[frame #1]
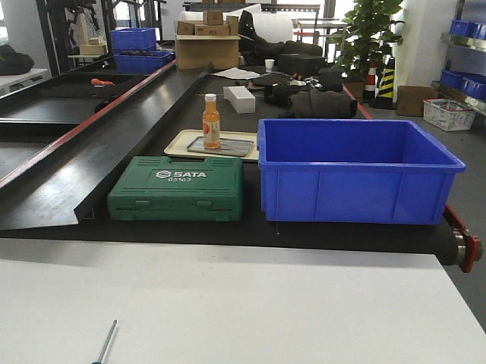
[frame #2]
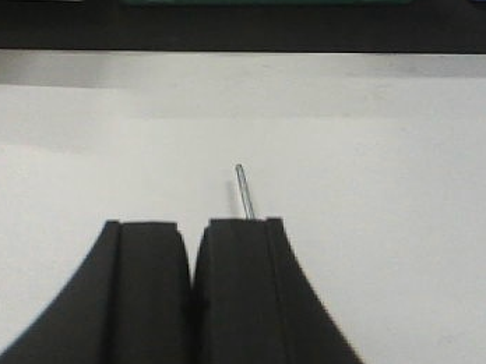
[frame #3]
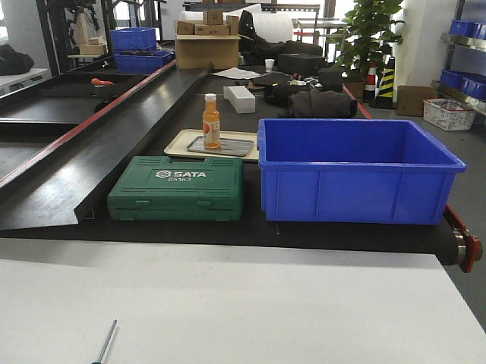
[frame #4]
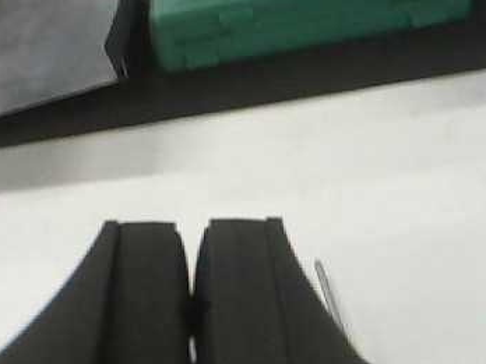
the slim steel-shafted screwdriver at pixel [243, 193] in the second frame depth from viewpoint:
20.6 inches.
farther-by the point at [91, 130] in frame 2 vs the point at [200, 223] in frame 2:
4.2 inches.
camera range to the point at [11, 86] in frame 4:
28.0 inches.
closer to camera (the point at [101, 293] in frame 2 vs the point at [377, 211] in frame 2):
The point at [101, 293] in frame 2.
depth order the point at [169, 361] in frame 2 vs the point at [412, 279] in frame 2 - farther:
The point at [412, 279] in frame 2.
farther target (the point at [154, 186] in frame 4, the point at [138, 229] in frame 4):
The point at [154, 186] in frame 4.
